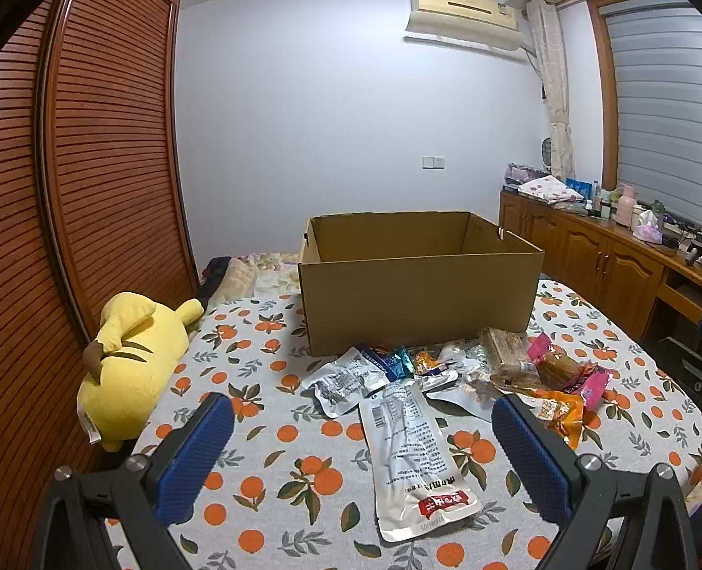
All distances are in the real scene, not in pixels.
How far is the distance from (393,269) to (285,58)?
215.5cm

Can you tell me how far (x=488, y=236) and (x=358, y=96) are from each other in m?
1.872

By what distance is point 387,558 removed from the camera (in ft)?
0.491

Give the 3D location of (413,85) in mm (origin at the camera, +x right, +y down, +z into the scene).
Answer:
(429, -1439, 1859)

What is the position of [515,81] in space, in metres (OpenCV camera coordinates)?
(1.285, -1.669, 1.832)

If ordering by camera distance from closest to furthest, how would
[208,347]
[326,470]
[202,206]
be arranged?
[326,470] → [208,347] → [202,206]

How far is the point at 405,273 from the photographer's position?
33.2cm

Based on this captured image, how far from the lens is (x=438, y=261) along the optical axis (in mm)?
329

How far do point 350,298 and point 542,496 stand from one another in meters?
0.291

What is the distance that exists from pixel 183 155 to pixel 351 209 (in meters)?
1.344

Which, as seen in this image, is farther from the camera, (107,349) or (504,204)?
(504,204)

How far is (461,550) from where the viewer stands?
0.481ft

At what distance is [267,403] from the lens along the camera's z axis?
0.300 m

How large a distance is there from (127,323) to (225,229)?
70.83 inches

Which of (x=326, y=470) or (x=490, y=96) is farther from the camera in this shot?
(x=490, y=96)

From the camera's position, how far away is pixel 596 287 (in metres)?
1.272

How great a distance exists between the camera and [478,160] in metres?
2.109

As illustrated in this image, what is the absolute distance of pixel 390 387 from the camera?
292 mm

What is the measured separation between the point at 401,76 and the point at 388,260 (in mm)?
2122

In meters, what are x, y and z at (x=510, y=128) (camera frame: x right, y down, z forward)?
(1.238, -1.270, 2.001)

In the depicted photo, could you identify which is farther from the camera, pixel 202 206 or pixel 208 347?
pixel 202 206

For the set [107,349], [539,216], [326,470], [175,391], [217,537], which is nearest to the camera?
[217,537]

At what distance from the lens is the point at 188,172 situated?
1969 millimetres
